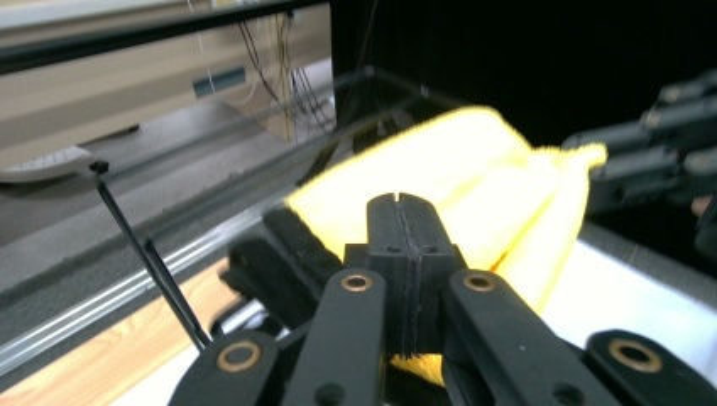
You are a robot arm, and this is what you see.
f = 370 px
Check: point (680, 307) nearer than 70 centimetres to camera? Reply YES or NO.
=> YES
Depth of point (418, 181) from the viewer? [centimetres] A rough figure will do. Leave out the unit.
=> 15
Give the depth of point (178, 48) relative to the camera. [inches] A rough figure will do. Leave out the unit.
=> 48
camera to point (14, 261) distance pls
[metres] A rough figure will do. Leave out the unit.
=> 1.21
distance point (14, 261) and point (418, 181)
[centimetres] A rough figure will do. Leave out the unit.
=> 159
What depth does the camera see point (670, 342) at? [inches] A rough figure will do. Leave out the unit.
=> 16
